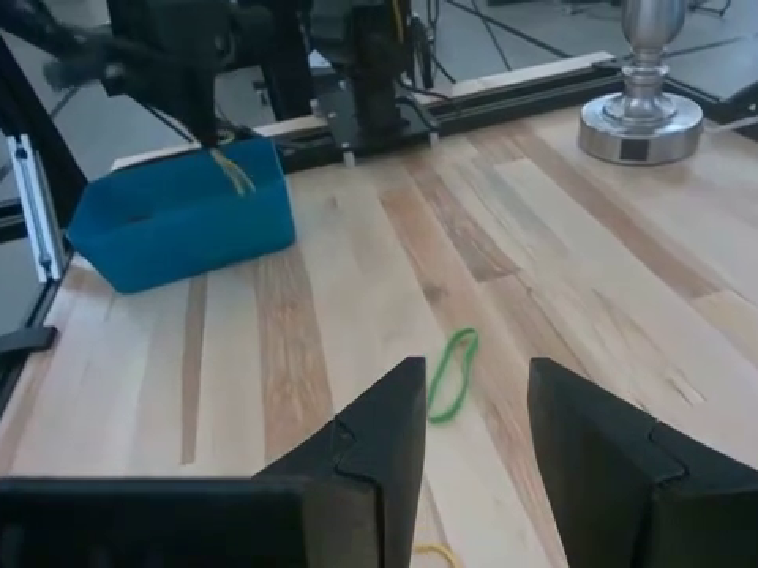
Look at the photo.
Prompt: Would moving the gripper 250 millimeters in its pointing direction leave it still before the teal-blue bin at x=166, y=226?
Response: Yes.

Prompt: How far across, left or right, is the teal-blue bin from the jaws, in mm? A rough figure will do.
Response: 235 to the left

